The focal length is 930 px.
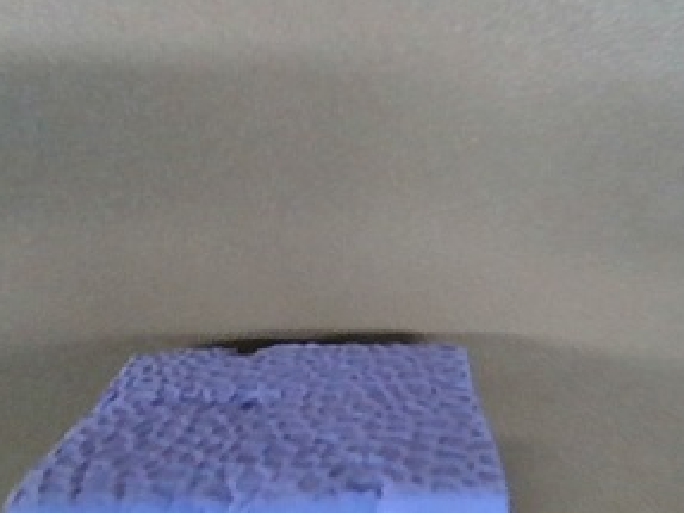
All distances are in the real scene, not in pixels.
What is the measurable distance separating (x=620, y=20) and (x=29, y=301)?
0.395 feet

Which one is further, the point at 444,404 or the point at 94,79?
the point at 94,79

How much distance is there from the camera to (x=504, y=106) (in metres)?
0.163

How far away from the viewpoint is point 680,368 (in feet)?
0.570

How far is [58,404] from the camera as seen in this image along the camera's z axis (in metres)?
0.181

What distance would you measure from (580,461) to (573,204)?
50 mm

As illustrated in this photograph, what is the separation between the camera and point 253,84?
0.164m

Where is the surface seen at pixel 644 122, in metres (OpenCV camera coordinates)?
(0.054, -0.024, 0.163)

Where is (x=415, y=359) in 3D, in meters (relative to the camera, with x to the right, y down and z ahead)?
(0.012, 0.016, 0.151)

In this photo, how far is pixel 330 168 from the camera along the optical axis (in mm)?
167

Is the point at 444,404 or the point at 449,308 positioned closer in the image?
the point at 444,404

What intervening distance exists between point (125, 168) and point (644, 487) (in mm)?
116

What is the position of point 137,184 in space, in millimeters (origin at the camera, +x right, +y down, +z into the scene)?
(-38, -13, 170)

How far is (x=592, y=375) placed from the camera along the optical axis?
17.5 cm

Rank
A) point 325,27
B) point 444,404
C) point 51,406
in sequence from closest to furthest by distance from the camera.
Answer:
point 444,404 → point 325,27 → point 51,406

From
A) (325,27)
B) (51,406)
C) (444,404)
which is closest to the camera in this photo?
(444,404)

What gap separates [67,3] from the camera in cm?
16.3

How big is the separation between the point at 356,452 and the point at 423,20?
0.266 feet

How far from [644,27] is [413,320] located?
0.221ft

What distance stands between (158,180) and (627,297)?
0.292ft

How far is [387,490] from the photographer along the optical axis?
0.341 ft

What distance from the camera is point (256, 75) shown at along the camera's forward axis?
164mm
